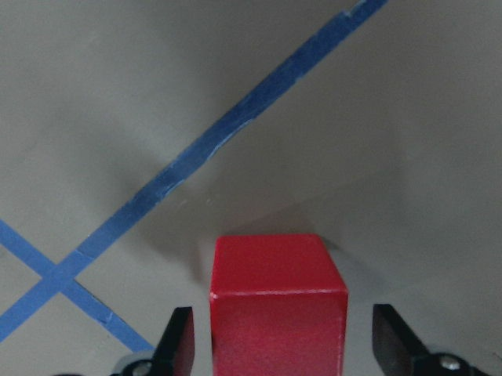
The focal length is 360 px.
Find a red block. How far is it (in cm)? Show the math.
Location: (279, 294)
Edges: (210, 305), (347, 305)
Size in pixels = 347 - 210 = 137 px
Physical size: about 4.9 cm
Depth = focal length * physical size / size in pixels = 360 * 4.9 / 137 = 12.9 cm
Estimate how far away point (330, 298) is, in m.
0.129
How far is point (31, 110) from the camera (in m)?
0.153
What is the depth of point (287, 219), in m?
0.174
